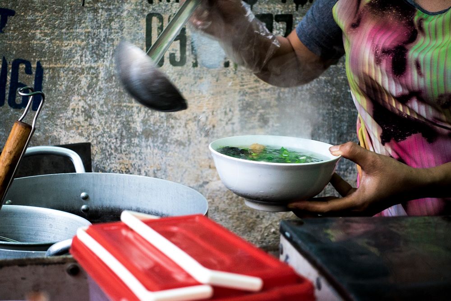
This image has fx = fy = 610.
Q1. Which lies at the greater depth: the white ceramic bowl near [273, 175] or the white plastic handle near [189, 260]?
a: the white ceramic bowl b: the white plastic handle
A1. a

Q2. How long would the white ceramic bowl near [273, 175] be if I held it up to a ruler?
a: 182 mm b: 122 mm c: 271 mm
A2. a

